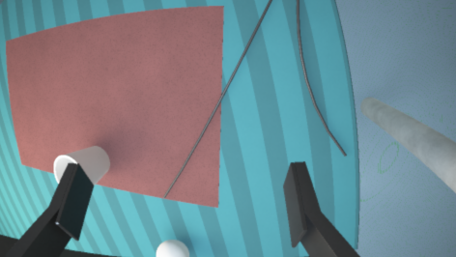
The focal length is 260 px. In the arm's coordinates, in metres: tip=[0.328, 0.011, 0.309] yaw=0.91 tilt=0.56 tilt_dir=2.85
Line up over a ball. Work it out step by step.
Ball: pixel (173, 255)
Spot straight below the gripper: (242, 103)
Error right in the image ≈ -0.099 m
Error up in the image ≈ -0.235 m
Image right, in the arm's axes = (cos(yaw), sin(yaw)) = (cos(0.91), sin(0.91)) = (0.614, 0.790)
Image up, in the arm's axes = (-sin(yaw), cos(yaw)) = (-0.790, 0.614)
Move = error right · image right + error up · image up = -0.099 · (0.614, 0.790) + (-0.235) · (-0.790, 0.614) = (0.125, -0.223) m
New position = tip + move = (0.328, 0.011) + (0.125, -0.223) = (0.453, -0.212) m
Distance to move = √(0.125² + (-0.223)²) = 0.256 m
Lined up already (within 0.02 m)? 0.256 ≥ 0.02, so no
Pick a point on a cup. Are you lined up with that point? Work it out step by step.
Cup: pixel (89, 161)
Spot straight below the gripper: (242, 103)
Error right in the image ≈ -0.221 m
Error up in the image ≈ -0.081 m
Image right, in the arm's axes = (cos(yaw), sin(yaw)) = (cos(0.91), sin(0.91)) = (0.614, 0.790)
Image up, in the arm's axes = (-sin(yaw), cos(yaw)) = (-0.790, 0.614)
Move = error right · image right + error up · image up = -0.221 · (0.614, 0.790) + (-0.081) · (-0.790, 0.614) = (-0.072, -0.224) m
New position = tip + move = (0.328, 0.011) + (-0.072, -0.224) = (0.256, -0.213) m
Distance to move = √((-0.072)² + (-0.224)²) = 0.235 m
Lined up (within 0.02 m)? 0.235 ≥ 0.02, so no
